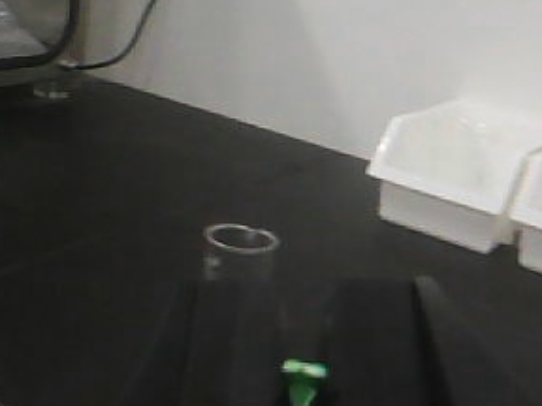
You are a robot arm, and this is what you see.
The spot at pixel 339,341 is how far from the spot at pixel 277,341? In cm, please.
0.7 cm
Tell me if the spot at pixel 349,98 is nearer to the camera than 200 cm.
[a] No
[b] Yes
b
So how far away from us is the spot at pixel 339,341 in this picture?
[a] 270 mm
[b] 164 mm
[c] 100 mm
c
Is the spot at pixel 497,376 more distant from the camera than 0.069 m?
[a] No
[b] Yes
b
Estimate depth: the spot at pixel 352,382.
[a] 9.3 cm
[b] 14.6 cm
a
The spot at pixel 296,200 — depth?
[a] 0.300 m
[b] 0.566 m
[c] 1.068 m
c
